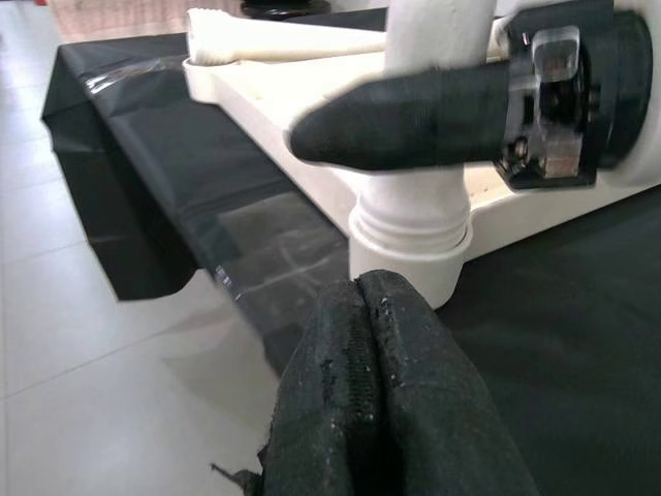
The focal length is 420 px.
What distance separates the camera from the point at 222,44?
37.5 cm

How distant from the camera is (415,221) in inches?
6.45

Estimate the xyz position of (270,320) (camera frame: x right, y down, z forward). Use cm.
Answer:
(-2.8, 3.1, 18.7)

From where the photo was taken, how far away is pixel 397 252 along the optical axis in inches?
6.78

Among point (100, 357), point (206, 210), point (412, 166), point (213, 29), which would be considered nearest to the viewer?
point (412, 166)

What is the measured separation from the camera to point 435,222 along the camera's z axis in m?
0.165

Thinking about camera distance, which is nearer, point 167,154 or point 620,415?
point 620,415

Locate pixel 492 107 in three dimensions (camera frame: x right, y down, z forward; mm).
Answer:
(45, -41, 121)

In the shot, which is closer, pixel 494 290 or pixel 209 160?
pixel 494 290

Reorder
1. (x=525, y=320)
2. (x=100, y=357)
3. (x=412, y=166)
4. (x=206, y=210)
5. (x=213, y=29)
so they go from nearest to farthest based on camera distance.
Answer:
1. (x=412, y=166)
2. (x=525, y=320)
3. (x=206, y=210)
4. (x=213, y=29)
5. (x=100, y=357)

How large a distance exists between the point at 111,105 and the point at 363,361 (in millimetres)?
419

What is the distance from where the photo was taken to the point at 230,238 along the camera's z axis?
0.240 metres

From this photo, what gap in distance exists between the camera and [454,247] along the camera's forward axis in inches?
7.01

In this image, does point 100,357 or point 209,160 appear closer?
point 209,160

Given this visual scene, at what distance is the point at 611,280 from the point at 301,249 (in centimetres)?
16.1

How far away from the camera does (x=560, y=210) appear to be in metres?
0.234

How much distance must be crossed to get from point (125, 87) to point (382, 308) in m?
0.427

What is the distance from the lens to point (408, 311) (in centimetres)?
7.3

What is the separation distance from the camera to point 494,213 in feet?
0.678

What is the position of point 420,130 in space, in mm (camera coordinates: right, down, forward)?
(25, -35, 125)

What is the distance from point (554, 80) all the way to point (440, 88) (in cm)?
3.0

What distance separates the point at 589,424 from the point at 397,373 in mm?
126
